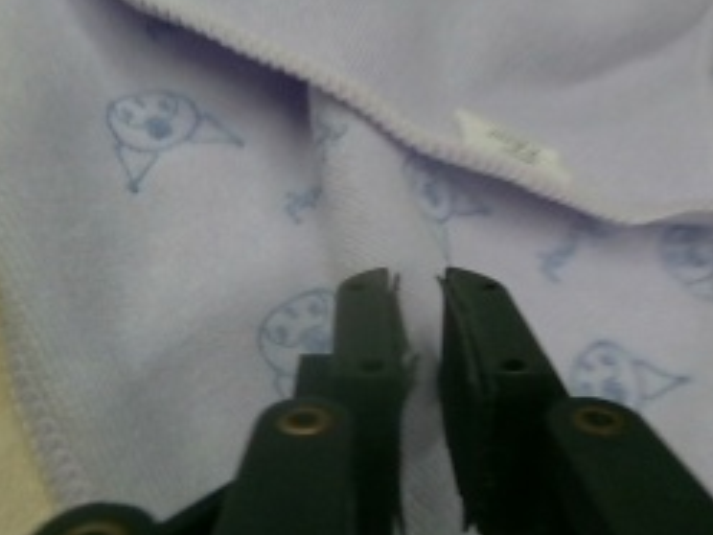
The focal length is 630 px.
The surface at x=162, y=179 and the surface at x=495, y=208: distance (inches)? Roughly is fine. roughly 3in
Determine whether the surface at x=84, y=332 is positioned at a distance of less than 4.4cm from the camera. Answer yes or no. no
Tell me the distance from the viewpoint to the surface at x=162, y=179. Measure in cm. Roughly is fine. roughly 12cm
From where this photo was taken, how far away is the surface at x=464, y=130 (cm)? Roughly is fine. roughly 16cm
